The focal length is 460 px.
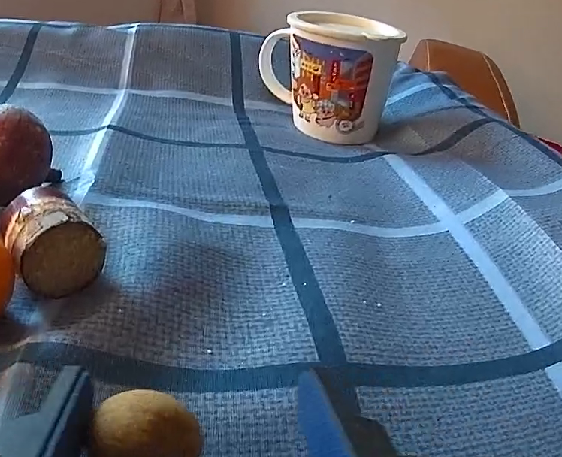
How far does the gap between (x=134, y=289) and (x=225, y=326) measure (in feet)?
0.118

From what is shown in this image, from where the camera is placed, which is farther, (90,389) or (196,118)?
(196,118)

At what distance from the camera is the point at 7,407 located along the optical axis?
10.2cm

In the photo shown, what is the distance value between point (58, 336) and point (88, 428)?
0.046 m

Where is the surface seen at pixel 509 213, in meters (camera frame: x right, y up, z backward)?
(0.131, 0.010, -0.240)

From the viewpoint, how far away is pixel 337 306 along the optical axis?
0.598 feet

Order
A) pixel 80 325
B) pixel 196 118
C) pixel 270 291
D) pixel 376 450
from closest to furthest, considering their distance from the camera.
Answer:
pixel 376 450 → pixel 80 325 → pixel 270 291 → pixel 196 118

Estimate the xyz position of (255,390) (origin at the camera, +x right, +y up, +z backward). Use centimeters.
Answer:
(-0.7, -5.0, -13.8)

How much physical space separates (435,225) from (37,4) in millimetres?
1761

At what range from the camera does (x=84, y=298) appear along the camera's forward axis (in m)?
0.151

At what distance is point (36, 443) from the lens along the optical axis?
0.069 meters

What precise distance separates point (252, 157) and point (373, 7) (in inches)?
87.50

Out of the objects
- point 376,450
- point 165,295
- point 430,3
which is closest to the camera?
point 376,450

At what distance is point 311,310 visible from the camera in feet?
0.581

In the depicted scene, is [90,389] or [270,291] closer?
[90,389]

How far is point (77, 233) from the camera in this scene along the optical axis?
0.148m

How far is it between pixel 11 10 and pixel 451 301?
173.1cm

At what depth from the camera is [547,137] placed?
212.0 centimetres

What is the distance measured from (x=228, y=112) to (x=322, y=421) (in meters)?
0.329

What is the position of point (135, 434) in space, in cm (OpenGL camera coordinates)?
(-3.2, -4.7, -9.4)

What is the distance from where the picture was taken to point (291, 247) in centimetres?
21.7

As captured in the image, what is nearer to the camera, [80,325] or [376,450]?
[376,450]

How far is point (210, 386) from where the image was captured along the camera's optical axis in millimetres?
136
